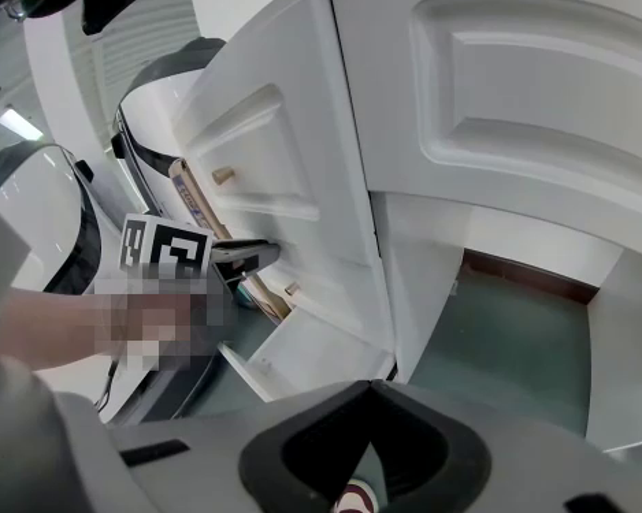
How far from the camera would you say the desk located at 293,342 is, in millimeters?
620 mm.
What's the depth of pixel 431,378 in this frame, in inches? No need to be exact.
20 in.
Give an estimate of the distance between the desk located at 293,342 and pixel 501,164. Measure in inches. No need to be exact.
26 in.
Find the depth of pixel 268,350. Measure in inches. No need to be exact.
23 in.
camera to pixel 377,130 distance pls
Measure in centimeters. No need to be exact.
12 cm.
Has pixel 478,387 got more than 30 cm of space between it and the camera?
Yep.
